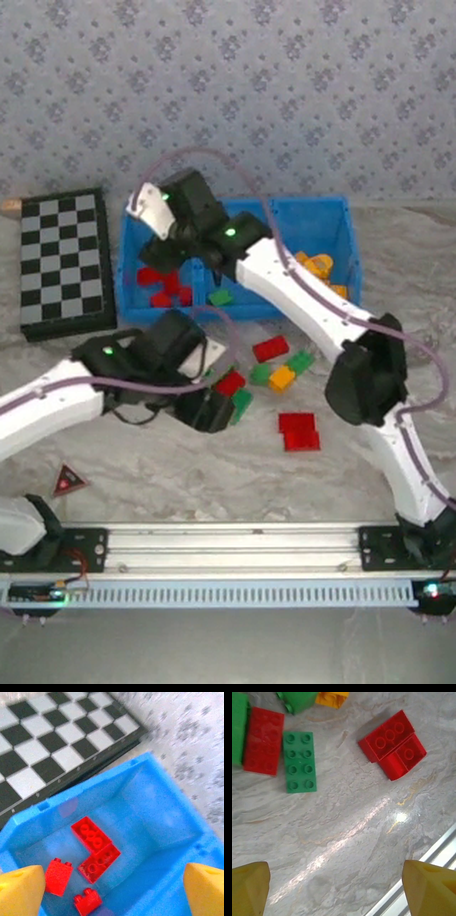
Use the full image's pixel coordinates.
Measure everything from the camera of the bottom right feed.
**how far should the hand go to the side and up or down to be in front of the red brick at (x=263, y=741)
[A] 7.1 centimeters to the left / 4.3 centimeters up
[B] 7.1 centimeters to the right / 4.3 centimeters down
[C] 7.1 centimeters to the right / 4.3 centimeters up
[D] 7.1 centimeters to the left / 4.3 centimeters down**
[A]

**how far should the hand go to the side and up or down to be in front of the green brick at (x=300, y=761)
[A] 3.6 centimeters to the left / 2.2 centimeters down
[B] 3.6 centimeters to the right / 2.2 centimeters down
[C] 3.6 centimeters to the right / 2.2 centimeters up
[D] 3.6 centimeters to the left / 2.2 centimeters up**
[D]

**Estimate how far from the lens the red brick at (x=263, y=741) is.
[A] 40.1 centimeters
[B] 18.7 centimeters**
[B]

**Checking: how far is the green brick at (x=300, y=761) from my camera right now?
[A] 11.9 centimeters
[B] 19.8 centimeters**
[B]

